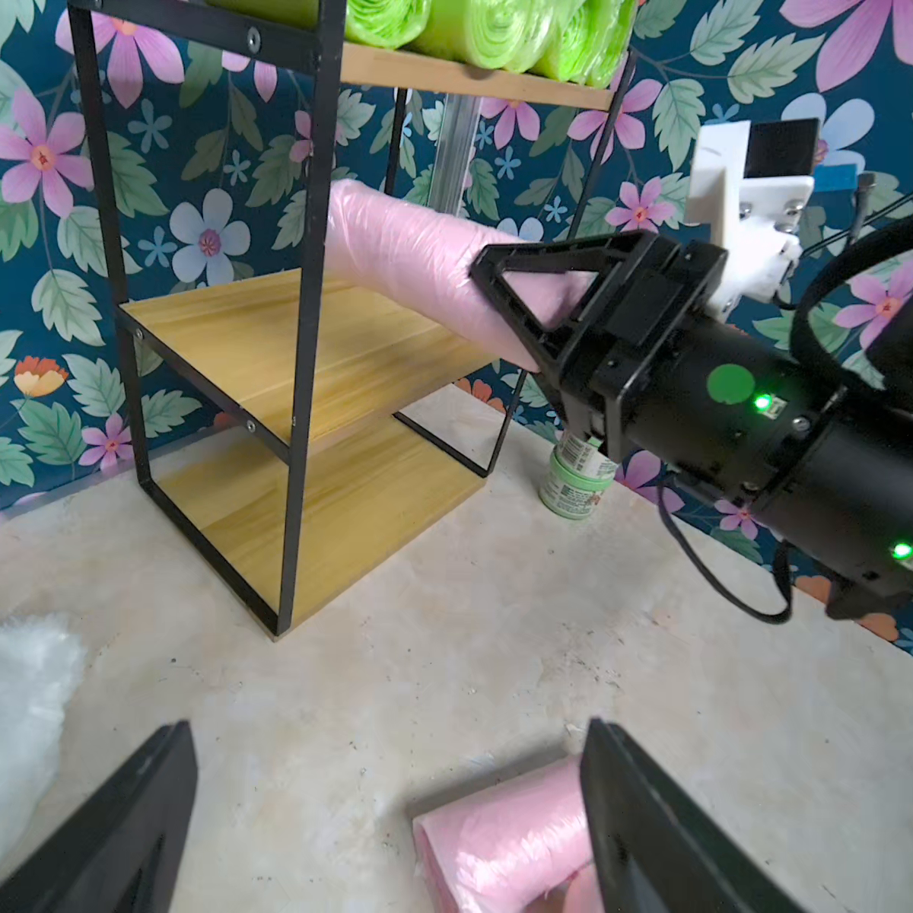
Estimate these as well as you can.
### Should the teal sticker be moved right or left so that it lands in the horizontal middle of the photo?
left

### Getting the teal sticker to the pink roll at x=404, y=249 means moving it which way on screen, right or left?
left

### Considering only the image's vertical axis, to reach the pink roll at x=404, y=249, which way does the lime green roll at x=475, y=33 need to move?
down

